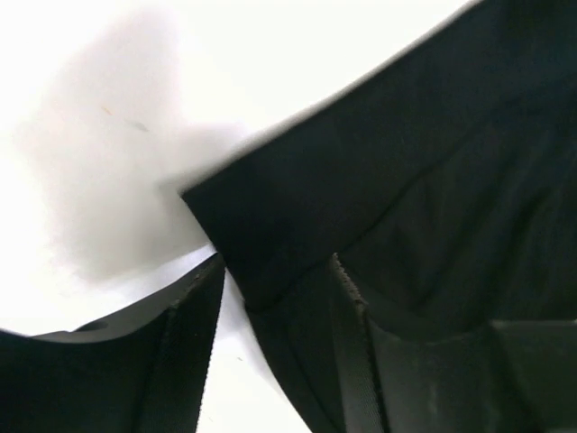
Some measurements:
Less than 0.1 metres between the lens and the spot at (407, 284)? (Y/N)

N

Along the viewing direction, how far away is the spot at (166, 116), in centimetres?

It's 13.8 centimetres away.

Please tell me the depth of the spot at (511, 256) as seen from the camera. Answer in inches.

About 11.0 inches.

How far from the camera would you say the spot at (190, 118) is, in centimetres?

Maybe 14.3 centimetres.

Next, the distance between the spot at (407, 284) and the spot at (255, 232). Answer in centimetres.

Roughly 11.6 centimetres.

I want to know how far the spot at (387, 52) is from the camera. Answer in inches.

The depth is 7.0 inches.

